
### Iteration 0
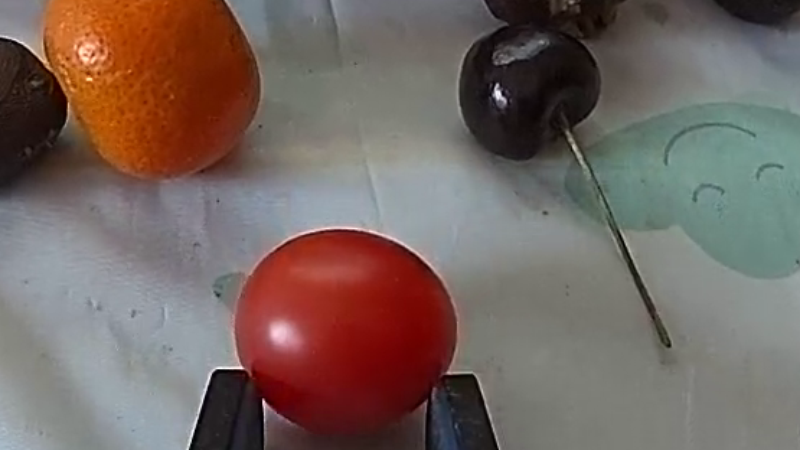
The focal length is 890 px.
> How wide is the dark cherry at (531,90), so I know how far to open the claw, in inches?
1.1 in.
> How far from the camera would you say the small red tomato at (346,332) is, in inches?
4.5 in.
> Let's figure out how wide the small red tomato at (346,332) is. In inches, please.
1.2 in.

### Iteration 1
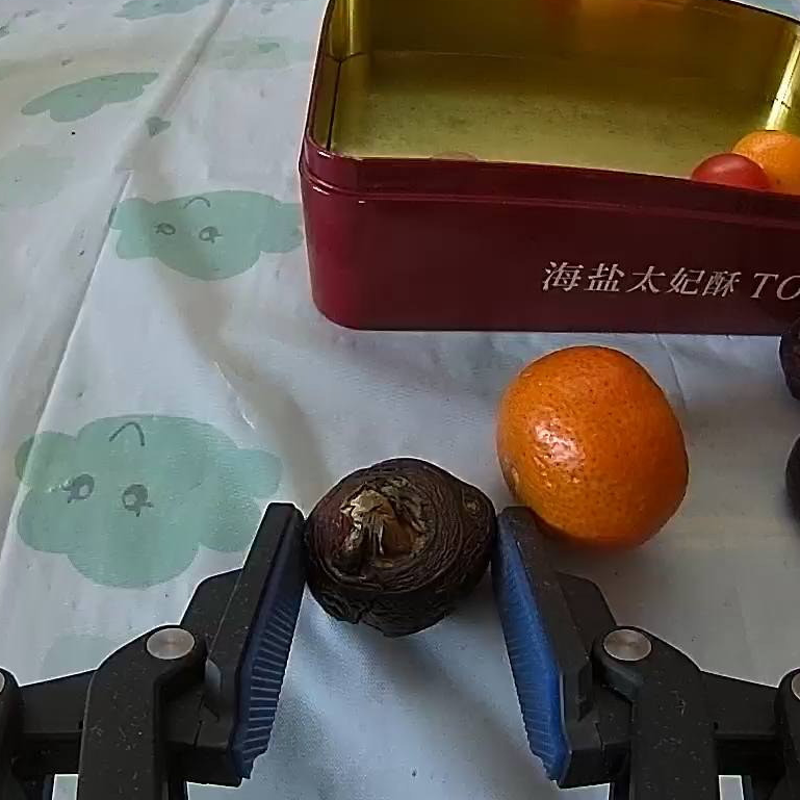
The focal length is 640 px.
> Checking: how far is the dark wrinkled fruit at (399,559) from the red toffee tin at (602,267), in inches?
3.5 in.
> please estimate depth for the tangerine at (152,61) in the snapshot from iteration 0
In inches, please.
5.4 in.
